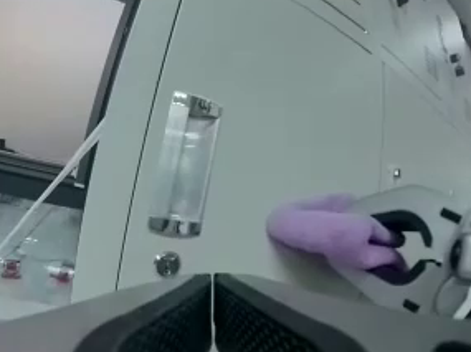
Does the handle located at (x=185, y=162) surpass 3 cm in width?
yep

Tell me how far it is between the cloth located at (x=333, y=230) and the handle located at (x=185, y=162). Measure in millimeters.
About 117 mm.

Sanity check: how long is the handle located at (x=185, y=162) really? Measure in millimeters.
around 109 mm

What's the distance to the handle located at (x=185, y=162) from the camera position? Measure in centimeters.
Roughly 18.6 cm from the viewpoint.

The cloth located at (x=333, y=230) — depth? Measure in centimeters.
I'd estimate 16.0 cm.

